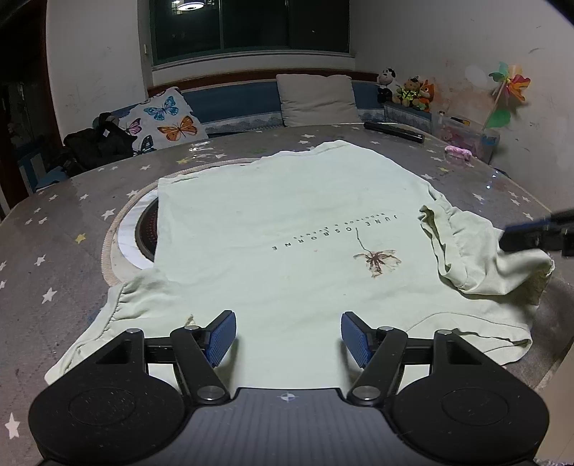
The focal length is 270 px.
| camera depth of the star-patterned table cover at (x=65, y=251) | 265 millimetres |
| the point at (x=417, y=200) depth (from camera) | 313 millimetres |
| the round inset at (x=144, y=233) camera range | 294 millimetres |
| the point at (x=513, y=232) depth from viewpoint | 146 millimetres |
